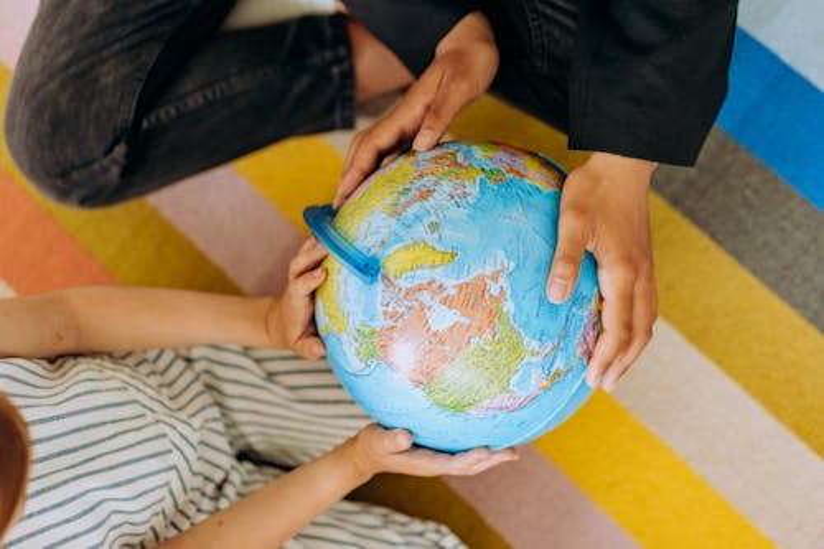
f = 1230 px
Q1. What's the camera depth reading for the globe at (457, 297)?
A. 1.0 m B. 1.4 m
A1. A.

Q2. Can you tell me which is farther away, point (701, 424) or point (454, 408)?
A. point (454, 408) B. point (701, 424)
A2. B.

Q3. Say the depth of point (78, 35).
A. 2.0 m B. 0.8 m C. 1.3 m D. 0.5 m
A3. C.

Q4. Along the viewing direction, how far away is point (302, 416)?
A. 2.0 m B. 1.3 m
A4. B.

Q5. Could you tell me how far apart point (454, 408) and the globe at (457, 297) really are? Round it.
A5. 0.1 m

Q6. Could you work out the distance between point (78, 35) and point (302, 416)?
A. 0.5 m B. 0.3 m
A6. A.

